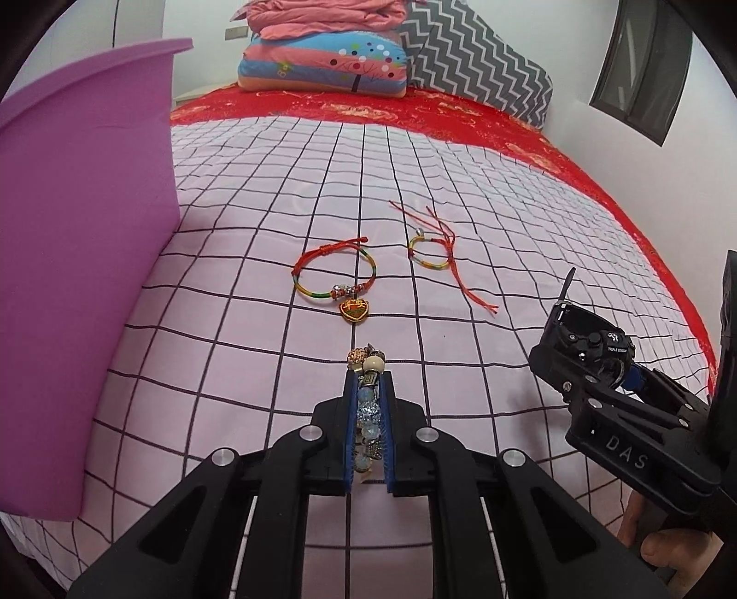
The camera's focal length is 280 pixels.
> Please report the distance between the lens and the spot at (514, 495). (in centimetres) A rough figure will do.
That's 5cm.
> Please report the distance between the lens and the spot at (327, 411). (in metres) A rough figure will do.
Looks like 0.09m.
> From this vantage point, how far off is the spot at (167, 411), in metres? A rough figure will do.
Approximately 0.13m.
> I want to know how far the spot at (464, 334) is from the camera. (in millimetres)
Its depth is about 210mm.
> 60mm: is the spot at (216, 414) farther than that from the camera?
yep
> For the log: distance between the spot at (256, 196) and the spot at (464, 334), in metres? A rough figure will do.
My estimate is 0.26m.
